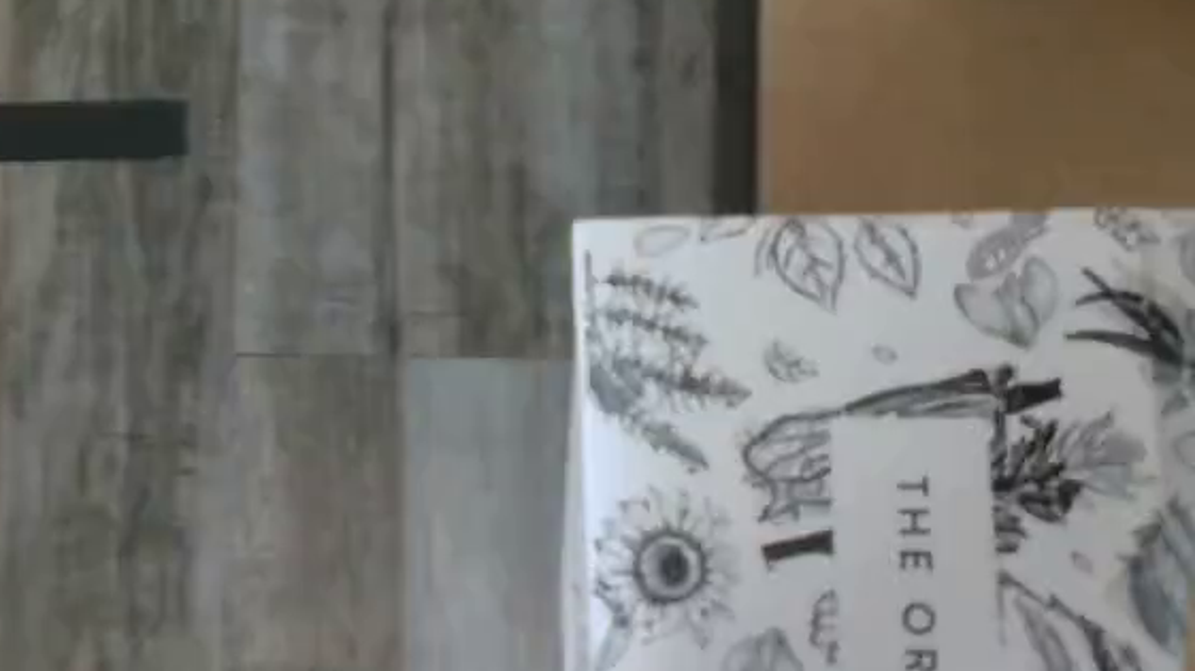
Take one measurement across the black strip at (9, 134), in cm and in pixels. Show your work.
Real size ~ 1.8 cm
Endpoints: (8, 105), (10, 160)
Size in pixels = sqrt((10 - 8)**2 + (160 - 105)**2) = 55 px
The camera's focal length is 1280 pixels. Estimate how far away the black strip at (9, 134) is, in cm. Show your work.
Depth = focal length * real size / size in pixels = 1280 * 1.8 / 55 = 41.9 cm
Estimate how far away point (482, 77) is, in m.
0.410
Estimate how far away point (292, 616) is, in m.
0.393
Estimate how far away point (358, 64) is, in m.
0.409
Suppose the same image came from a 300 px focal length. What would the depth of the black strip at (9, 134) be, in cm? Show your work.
Depth = focal length * real size / size in pixels = 300 * 1.8 / 55 = 9.8 cm
